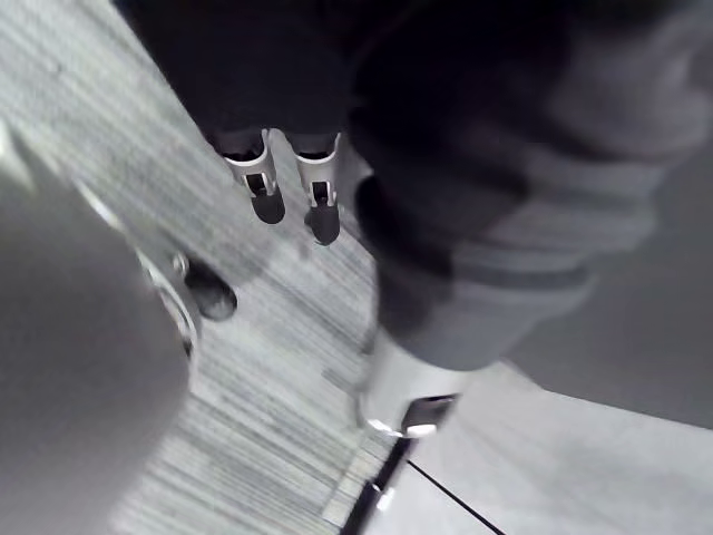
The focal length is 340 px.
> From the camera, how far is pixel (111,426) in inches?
Roughly 6.1 inches
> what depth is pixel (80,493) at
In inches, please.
Roughly 5.2 inches
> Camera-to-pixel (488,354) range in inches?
Roughly 3.1 inches
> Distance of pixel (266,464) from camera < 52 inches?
Yes
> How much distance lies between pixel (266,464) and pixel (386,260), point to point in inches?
Roughly 26.9 inches
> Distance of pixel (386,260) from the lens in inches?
Roughly 2.9 inches
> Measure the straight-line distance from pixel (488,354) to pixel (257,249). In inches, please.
Roughly 22.1 inches
